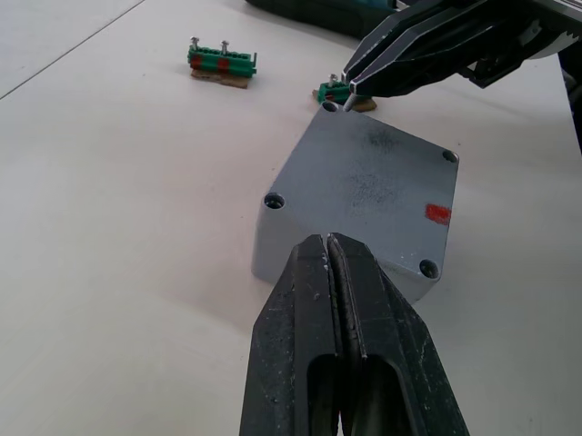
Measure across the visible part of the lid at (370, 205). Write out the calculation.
Physical size ≈ 7.2 cm
Endpoints: (269, 190), (450, 218)
Size in the image = sqrt((450 - 269)^2 + (218 - 190)^2) = 183 px
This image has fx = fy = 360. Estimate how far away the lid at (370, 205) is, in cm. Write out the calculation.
Depth = focal length * physical size / size in the image = 360 * 7.2 / 183 = 14.2 cm
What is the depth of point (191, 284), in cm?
15.7
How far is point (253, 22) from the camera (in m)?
0.302
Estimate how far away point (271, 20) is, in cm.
30.9
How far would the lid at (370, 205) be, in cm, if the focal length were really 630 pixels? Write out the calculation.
Depth = focal length * physical size / size in the image = 630 * 7.2 / 183 = 24.8 cm
